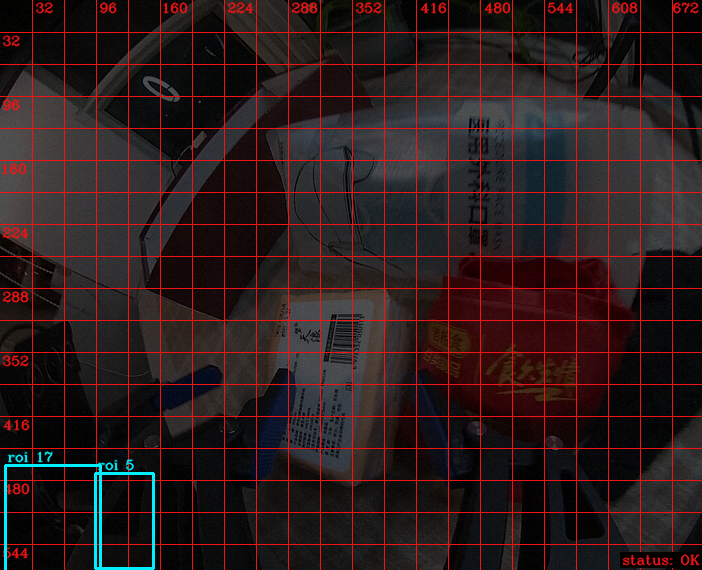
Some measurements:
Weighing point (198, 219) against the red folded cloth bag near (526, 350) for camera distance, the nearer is the red folded cloth bag near (526, 350).
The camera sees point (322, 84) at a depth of 21 centimetres.
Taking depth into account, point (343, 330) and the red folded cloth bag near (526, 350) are 9 centimetres apart.
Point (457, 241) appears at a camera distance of 13 centimetres.
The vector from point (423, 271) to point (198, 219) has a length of 19 centimetres.
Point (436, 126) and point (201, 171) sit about 36 centimetres from each other.
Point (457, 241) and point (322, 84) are 22 centimetres apart.
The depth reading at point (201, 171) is 32 centimetres.
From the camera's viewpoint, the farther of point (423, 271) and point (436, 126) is point (423, 271).
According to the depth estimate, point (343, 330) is 15 centimetres from the camera.
